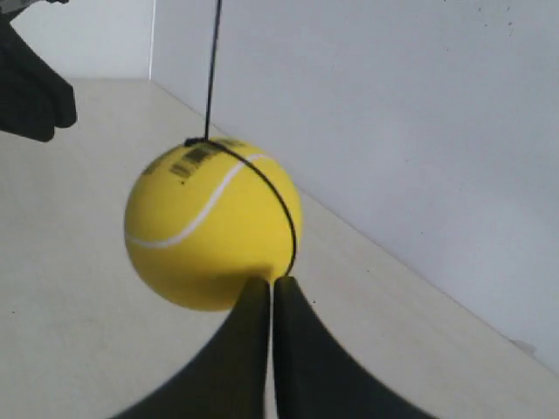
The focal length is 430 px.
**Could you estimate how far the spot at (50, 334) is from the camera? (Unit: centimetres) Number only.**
30.8

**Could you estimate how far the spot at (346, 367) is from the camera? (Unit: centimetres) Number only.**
7.4

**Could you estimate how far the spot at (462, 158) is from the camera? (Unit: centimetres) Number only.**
40.4

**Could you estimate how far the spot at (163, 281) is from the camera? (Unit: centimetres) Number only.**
11.6

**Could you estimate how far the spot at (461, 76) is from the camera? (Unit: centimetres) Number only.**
39.2

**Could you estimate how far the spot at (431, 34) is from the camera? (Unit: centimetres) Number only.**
40.8

